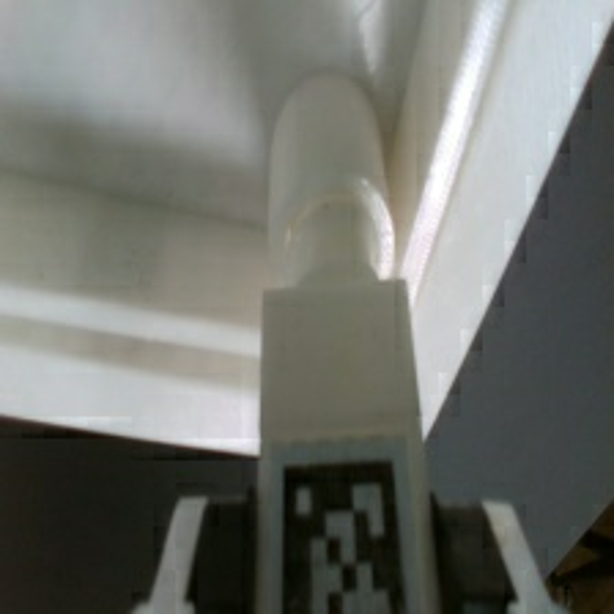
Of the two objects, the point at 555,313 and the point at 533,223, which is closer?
the point at 533,223

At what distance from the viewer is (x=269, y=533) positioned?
7.3 centimetres

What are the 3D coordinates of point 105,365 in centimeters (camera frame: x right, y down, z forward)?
(-6.1, 1.1, 12.9)

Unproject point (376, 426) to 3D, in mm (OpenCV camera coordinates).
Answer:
(12, 13, 77)

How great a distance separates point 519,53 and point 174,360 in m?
0.101

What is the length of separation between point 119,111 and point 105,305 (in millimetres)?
31

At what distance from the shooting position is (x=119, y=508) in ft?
0.721

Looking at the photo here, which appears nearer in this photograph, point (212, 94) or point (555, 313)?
point (212, 94)

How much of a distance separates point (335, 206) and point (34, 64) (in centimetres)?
8.7

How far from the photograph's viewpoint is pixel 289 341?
81 millimetres

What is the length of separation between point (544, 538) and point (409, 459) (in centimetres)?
22.8

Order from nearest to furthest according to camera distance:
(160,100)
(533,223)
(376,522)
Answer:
(376,522)
(160,100)
(533,223)

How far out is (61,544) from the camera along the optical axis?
0.764 ft

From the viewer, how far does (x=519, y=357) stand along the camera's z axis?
18.4cm

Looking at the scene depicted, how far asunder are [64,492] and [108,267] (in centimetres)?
12.3

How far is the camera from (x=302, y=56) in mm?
119

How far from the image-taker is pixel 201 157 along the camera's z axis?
13.1 centimetres

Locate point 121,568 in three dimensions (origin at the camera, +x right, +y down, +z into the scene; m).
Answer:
(-0.108, 0.086, 0.249)

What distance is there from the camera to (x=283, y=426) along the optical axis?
0.077 metres

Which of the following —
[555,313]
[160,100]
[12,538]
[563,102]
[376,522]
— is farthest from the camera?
[12,538]

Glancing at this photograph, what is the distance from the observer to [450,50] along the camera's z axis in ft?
0.327

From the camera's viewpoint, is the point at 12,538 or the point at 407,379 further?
the point at 12,538

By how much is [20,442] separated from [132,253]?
0.110m
